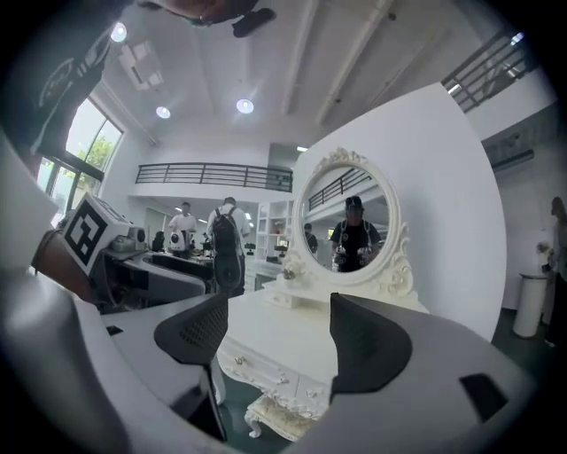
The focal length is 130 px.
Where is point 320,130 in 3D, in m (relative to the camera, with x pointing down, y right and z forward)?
(-3.812, 1.481, 4.488)

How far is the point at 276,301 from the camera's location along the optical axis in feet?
2.064

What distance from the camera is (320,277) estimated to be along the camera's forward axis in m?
0.635

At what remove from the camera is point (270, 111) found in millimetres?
4025

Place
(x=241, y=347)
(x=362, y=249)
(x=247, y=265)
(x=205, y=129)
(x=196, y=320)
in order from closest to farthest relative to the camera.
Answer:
(x=196, y=320), (x=241, y=347), (x=362, y=249), (x=247, y=265), (x=205, y=129)

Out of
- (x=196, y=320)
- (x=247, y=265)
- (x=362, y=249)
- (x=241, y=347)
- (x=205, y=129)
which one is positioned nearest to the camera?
(x=196, y=320)

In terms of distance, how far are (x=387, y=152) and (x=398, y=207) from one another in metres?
0.584

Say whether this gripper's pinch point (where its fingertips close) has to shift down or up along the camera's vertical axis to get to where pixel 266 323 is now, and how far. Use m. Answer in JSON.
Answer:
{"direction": "down", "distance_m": 0.314}

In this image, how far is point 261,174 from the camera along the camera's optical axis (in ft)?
13.738

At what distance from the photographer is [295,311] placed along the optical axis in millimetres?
564

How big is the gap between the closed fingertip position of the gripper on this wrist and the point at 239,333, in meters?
0.419

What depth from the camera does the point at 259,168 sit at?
414.5 centimetres

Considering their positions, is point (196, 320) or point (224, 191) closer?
point (196, 320)

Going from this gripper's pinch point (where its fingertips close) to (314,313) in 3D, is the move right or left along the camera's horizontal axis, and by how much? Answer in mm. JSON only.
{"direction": "right", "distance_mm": 156}

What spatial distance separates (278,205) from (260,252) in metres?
0.994

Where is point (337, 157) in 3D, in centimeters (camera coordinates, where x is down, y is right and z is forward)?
(-38.6, 30.3, 65.4)

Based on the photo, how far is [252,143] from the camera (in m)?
4.162

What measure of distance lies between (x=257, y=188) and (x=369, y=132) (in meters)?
3.525

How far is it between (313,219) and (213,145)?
487.2 cm

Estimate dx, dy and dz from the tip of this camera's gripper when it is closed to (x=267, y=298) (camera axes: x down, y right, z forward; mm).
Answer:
(322, -70, 556)

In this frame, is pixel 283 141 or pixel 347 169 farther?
pixel 283 141

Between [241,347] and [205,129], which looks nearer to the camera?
[241,347]

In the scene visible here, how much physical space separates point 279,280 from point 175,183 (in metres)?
4.843

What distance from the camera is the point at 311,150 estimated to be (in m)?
2.529

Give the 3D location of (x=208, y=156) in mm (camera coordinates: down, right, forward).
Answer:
(-2386, -2466, 3840)

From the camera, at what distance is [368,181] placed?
606mm

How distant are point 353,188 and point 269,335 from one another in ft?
2.548
